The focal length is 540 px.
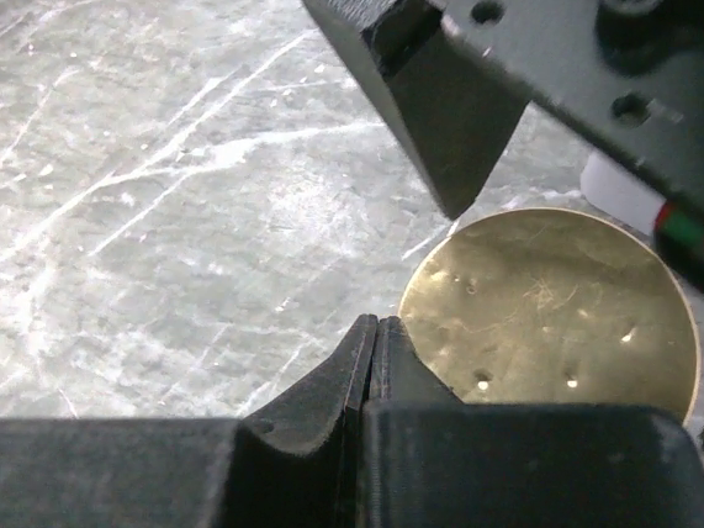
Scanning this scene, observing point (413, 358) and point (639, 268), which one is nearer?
point (413, 358)

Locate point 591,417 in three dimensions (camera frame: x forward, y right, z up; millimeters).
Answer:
(33, 15, -10)

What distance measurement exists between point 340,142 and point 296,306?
83mm

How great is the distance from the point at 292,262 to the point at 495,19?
0.608ft

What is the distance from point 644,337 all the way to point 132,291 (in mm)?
206

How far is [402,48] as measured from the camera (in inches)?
3.79

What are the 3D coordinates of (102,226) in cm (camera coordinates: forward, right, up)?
(26.1, -11.5, 1.8)

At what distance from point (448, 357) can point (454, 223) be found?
3.96 inches

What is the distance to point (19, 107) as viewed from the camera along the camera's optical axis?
29.4 cm

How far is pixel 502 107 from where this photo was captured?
0.127 meters

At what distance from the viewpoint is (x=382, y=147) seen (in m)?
0.255

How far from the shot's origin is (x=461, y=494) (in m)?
0.030

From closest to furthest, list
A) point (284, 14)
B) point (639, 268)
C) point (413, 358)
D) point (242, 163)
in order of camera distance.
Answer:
point (413, 358)
point (639, 268)
point (242, 163)
point (284, 14)

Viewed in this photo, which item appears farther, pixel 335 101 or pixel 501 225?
pixel 335 101

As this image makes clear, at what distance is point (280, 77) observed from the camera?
278 millimetres

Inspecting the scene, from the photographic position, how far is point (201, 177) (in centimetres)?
26.3

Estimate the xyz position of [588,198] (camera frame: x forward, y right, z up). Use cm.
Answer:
(22.9, 10.6, 2.9)

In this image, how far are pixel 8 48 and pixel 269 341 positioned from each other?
232 millimetres

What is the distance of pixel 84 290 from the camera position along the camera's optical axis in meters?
0.250

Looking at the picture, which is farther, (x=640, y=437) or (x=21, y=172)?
(x=21, y=172)

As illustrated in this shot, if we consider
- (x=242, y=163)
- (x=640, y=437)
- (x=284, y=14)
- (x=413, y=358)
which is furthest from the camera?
(x=284, y=14)

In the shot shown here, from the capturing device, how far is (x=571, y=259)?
0.485 ft

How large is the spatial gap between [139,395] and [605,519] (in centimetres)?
22.7
